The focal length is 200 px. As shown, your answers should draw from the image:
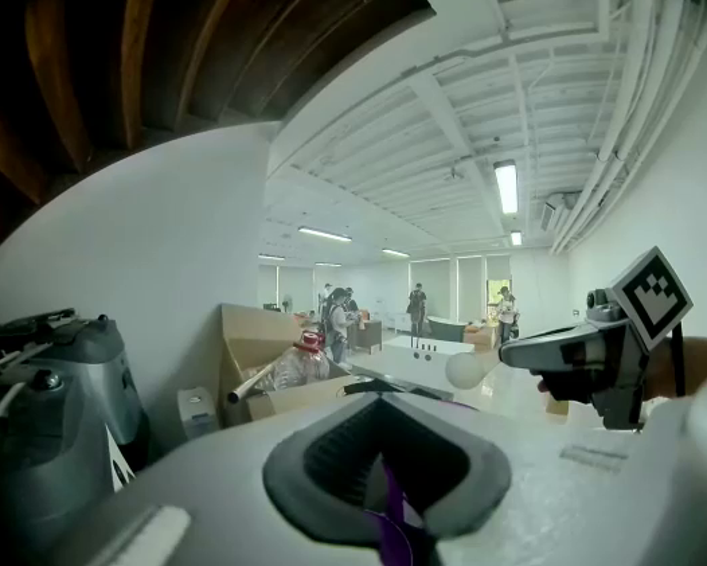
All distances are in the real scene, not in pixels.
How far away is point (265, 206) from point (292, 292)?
2793 mm

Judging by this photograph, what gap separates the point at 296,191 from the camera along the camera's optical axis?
2695 mm

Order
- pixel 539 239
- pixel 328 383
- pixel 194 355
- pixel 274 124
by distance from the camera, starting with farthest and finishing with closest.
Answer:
1. pixel 539 239
2. pixel 274 124
3. pixel 194 355
4. pixel 328 383

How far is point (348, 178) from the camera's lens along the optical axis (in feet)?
7.866

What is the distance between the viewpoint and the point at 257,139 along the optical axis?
1264 mm

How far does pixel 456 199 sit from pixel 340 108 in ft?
7.221

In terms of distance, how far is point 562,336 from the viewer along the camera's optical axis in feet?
0.406

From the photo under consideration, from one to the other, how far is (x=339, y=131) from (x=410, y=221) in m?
2.395

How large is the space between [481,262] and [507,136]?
3.155 m

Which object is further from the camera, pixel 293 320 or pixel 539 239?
pixel 539 239

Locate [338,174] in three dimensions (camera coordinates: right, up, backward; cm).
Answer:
(-20.4, 131.5, -230.8)

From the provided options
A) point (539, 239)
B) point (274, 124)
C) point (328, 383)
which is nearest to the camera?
point (328, 383)

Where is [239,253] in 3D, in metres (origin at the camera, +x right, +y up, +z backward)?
(-0.747, 0.198, -1.261)

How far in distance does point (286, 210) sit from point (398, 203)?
1.866 meters

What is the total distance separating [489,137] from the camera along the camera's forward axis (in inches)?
54.22

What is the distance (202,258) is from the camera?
1.074 metres

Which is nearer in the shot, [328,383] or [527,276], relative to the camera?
[328,383]

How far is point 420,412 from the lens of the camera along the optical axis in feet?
0.253

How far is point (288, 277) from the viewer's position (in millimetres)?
5611

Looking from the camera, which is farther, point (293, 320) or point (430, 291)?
point (430, 291)

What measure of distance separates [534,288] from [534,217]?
1591 mm

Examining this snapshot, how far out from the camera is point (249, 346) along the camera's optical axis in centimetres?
111.4

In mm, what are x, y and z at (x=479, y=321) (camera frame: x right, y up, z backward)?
(2707, -834, -3842)
